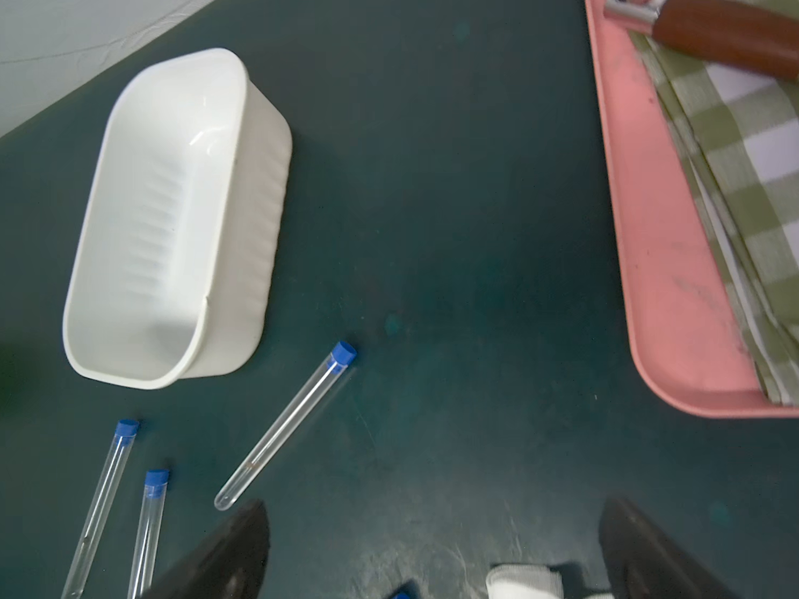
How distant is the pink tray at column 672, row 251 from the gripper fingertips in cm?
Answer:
19.2cm, roughly.
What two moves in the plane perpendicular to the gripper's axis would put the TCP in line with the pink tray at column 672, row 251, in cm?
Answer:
Go 13.4cm to the right and 2.7cm up.
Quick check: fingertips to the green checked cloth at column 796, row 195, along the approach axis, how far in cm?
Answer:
I'd say 12.9cm.
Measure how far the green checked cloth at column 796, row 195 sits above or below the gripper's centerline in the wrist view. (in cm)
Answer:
A correction of 5.6cm up.
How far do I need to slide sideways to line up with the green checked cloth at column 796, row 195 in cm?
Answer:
Around 18.5cm to the right.
